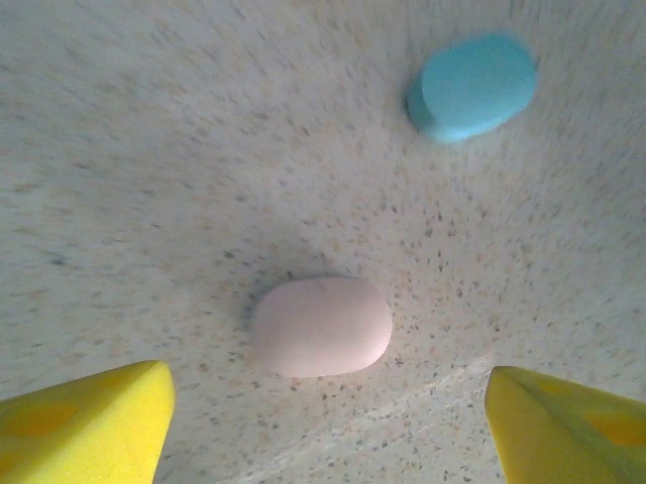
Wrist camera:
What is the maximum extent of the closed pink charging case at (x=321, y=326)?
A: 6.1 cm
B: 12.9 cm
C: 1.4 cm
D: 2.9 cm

A: 6.1 cm

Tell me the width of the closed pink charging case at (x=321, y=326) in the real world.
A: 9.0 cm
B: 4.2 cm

B: 4.2 cm

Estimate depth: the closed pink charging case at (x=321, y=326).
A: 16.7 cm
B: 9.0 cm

A: 16.7 cm

